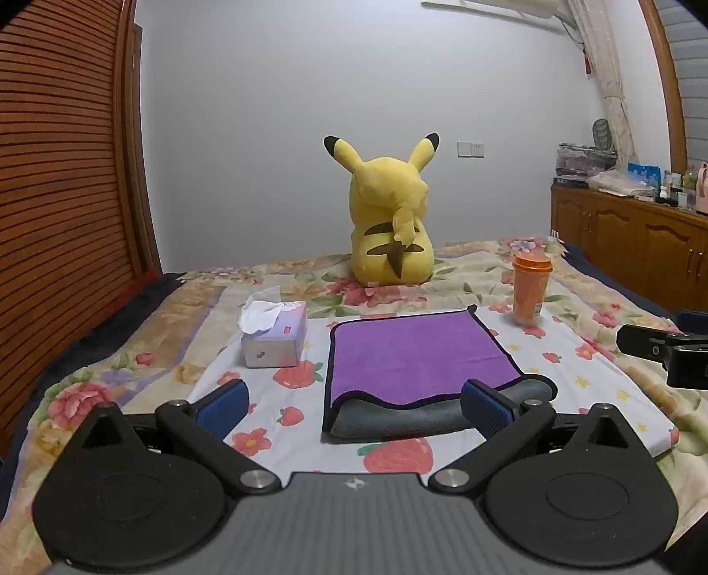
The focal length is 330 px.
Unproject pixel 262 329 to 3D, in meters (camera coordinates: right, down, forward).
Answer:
(-0.152, 0.038, 0.511)

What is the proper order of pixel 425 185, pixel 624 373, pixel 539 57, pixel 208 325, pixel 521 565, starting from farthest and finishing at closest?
pixel 539 57 → pixel 425 185 → pixel 208 325 → pixel 624 373 → pixel 521 565

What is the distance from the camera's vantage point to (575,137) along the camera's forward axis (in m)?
1.631

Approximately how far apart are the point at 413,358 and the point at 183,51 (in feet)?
7.062

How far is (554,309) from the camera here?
67.7 centimetres

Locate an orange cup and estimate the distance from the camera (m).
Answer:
[531, 288], 0.560 m

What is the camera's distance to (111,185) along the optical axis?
2.302 ft

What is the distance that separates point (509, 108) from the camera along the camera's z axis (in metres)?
1.590

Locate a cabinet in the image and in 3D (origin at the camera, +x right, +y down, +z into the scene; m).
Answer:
(628, 239), at (1.317, -0.325, 1.173)

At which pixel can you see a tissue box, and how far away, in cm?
[275,335], 50.7 cm

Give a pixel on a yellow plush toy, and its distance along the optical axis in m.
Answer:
(390, 220), 0.851 m

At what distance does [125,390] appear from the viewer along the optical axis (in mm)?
433

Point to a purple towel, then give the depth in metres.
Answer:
(411, 354), 0.533 metres

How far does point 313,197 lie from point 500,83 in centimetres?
136.9

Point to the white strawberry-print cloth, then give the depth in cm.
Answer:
(288,389), 46.1 cm

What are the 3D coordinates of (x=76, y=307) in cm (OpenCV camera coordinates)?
(-65.6, 0.3, 55.7)

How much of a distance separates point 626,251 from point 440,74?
55.29 inches

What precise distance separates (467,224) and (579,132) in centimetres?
110.3

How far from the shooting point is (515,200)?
181.9 centimetres

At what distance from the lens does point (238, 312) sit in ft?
2.551

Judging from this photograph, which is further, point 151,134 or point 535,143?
point 535,143

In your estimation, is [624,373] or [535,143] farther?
[535,143]

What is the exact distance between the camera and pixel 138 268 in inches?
33.75
